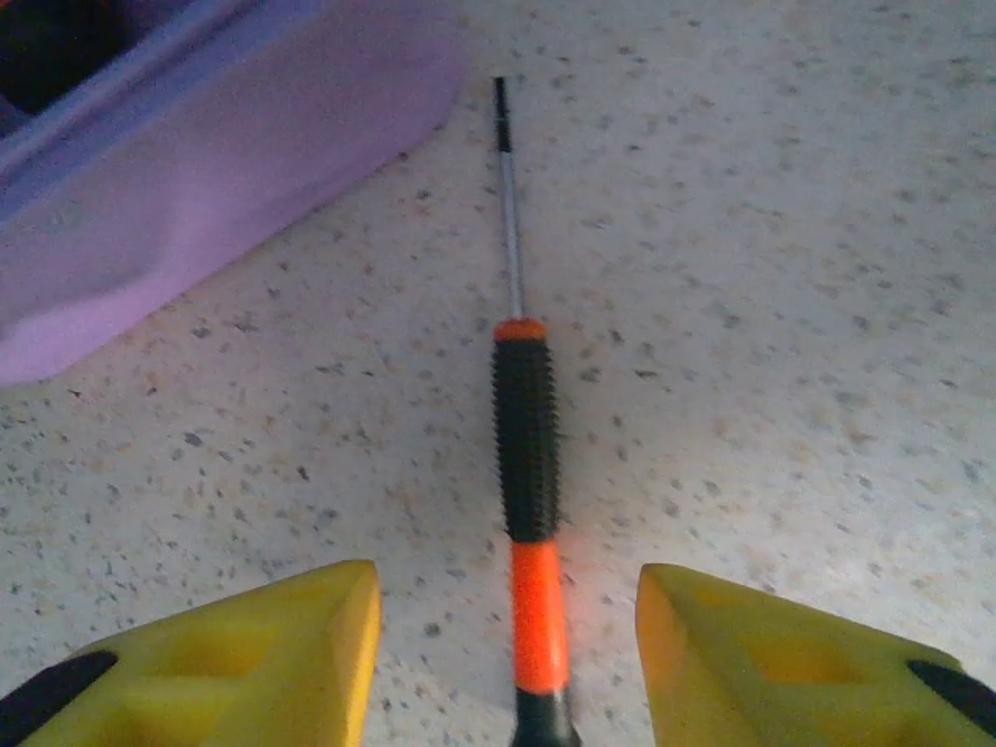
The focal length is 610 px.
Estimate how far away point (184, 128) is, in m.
0.07
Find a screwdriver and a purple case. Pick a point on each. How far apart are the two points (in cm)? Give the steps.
Screwdriver: at (520, 358), depth ≈ 12.3 cm
Purple case: at (246, 109), depth ≈ 7.9 cm
Gap in the image plane ≈ 4.9 cm
Depth gap = 12.3 - 7.9 = 4.4 cm
Distance = sqrt(gap in the image plane^2 + depth gap^2) = sqrt(4.9^2 + 4.4^2) = 6.6 cm
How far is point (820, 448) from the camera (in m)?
0.13
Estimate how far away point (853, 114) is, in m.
0.12
